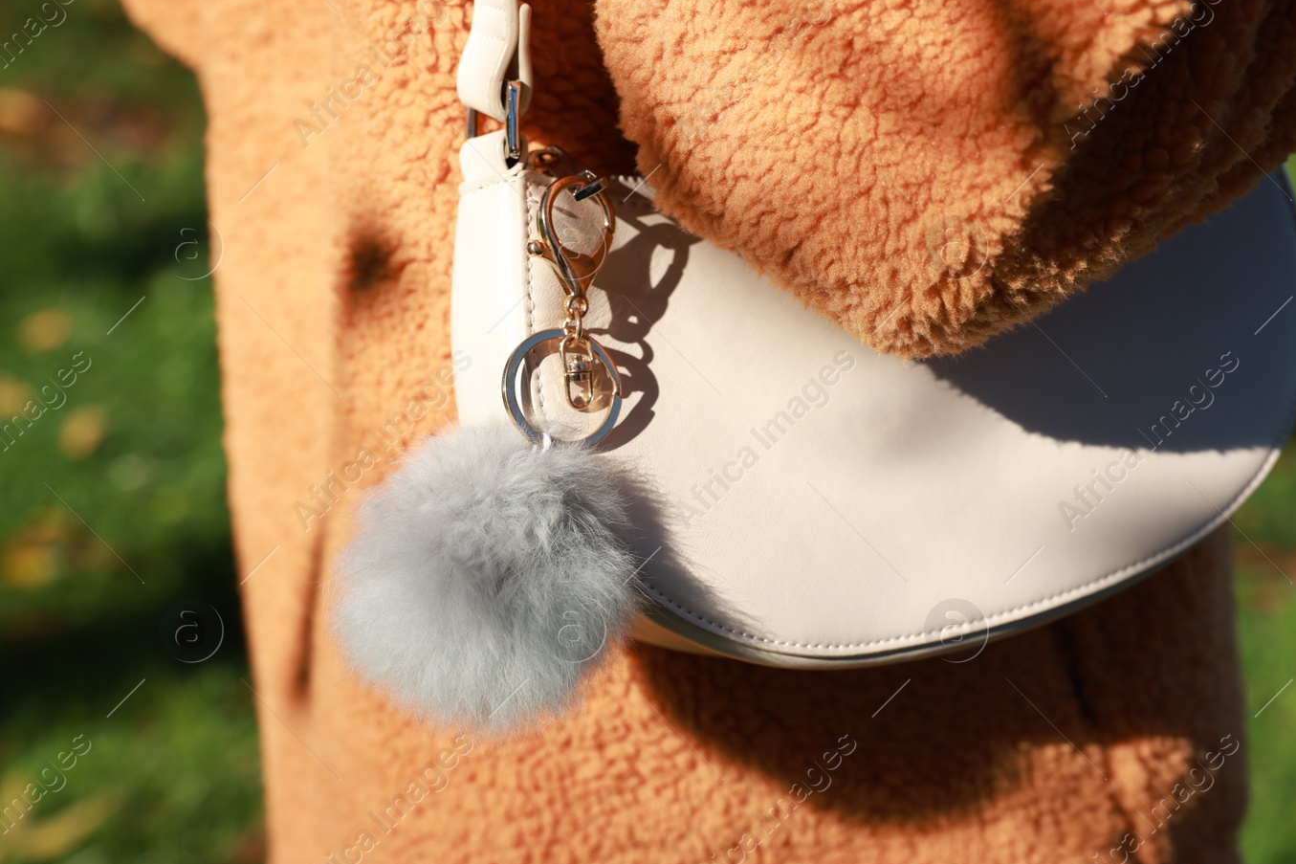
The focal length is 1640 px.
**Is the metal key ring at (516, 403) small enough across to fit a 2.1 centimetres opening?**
no

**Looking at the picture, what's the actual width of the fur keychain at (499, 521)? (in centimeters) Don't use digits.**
seven centimetres

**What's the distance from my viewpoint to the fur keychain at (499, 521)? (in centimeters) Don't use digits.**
forty-two centimetres

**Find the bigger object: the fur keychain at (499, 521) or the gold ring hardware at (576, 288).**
the fur keychain

